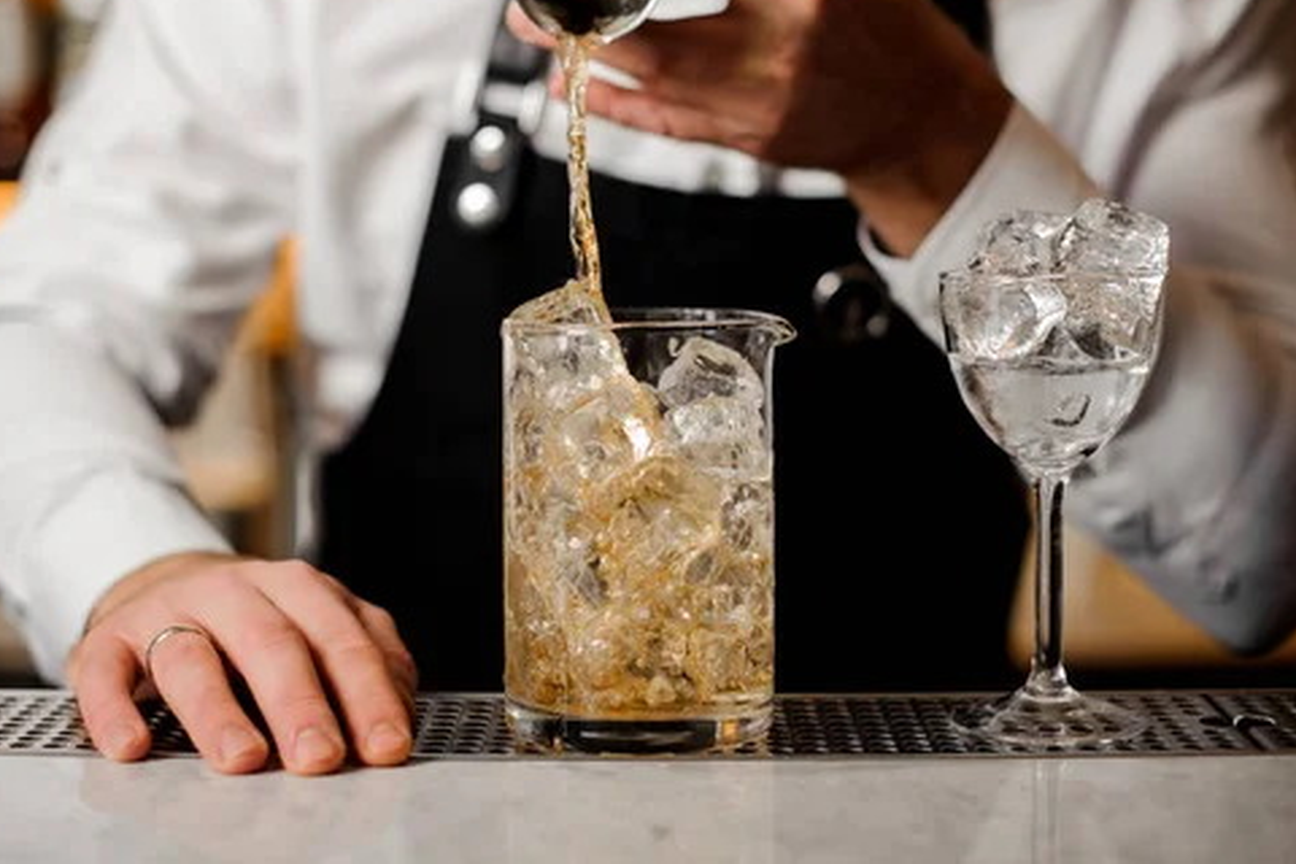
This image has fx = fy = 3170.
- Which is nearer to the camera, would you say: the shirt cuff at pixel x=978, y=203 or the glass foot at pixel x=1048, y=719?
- The glass foot.
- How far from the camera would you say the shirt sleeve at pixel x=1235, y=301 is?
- 4.5 feet.
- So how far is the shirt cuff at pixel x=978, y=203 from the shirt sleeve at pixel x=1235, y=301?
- 0.7 feet.
